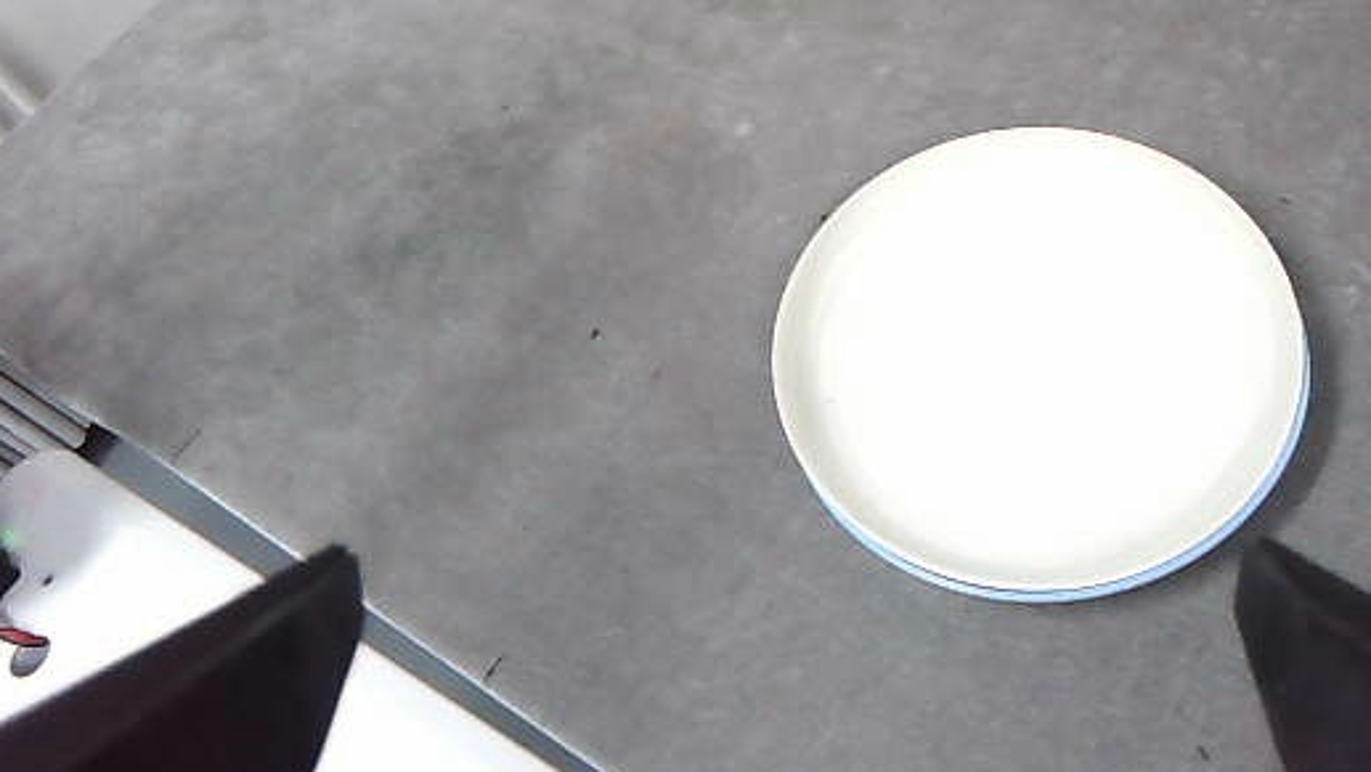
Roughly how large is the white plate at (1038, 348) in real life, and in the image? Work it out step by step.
Physical size ≈ 20.2 cm
Edges: (789, 436), (1291, 292)
Size in the image = √((1291 - 789)² + (436 - 292)²) = 522 px
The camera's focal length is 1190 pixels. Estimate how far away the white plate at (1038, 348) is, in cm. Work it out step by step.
Depth = focal length · physical size / size in the image = 1190 · 20.2 / 522 = 46.0 cm
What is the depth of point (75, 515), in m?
0.568
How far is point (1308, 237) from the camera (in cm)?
49.8
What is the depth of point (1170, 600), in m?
0.429
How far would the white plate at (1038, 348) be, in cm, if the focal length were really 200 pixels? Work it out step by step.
Depth = focal length · physical size / size in the image = 200 · 20.2 / 522 = 7.7 cm
